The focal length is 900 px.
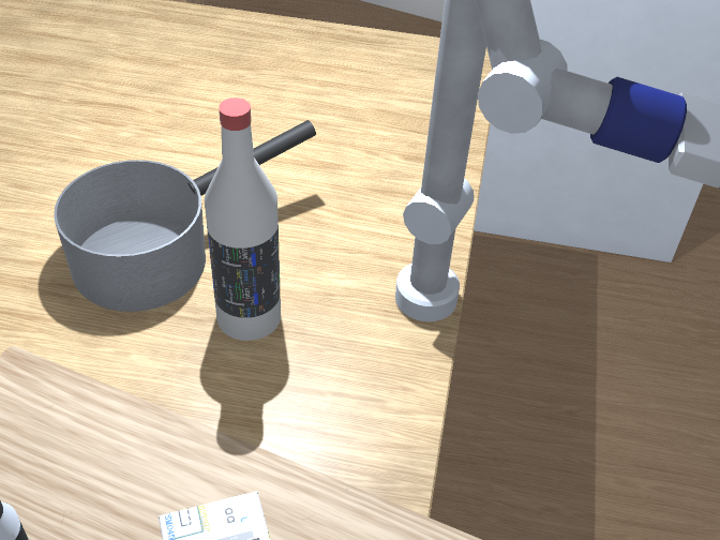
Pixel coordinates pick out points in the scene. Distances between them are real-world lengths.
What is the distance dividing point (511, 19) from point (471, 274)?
66.60 inches

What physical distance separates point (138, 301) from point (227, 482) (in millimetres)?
262

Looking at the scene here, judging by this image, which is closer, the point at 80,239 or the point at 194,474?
the point at 194,474

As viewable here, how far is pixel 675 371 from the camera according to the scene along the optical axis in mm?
2213

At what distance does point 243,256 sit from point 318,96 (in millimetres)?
513

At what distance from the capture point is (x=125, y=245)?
1.14 metres

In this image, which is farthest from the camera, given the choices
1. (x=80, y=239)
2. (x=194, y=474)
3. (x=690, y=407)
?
(x=690, y=407)

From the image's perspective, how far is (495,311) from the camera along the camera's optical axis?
2.33 metres

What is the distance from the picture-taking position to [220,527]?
0.79 m

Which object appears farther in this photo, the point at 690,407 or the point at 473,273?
the point at 473,273

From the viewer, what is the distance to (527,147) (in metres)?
2.30

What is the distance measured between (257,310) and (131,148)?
0.41m

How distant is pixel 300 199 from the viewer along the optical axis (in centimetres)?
122.4

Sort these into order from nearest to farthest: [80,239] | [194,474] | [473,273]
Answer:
[194,474]
[80,239]
[473,273]

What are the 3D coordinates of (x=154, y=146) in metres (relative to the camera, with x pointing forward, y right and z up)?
(1.292, -0.294, 0.177)

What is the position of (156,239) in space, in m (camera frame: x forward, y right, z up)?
(1.153, -0.260, 0.039)

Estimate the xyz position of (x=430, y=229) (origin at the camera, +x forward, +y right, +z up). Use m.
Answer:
(0.979, 0.076, 0.044)

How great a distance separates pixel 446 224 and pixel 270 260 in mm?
193

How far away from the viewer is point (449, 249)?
3.351 ft

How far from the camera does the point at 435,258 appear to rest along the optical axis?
1022 mm

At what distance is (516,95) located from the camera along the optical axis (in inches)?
29.26

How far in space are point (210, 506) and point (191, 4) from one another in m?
1.03
